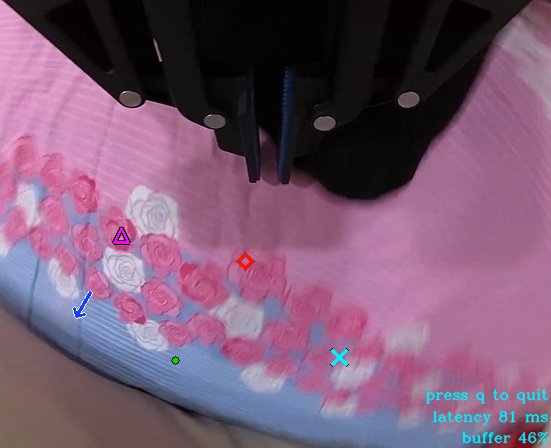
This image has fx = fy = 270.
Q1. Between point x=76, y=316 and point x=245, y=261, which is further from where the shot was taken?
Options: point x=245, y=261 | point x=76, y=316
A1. point x=76, y=316

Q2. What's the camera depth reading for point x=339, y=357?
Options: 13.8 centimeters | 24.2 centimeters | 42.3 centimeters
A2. 13.8 centimeters

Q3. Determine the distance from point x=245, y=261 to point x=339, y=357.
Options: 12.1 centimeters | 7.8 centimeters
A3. 7.8 centimeters

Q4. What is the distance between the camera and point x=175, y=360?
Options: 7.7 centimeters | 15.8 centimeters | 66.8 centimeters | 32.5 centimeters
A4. 15.8 centimeters

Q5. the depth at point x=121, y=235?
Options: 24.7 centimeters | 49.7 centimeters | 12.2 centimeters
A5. 12.2 centimeters

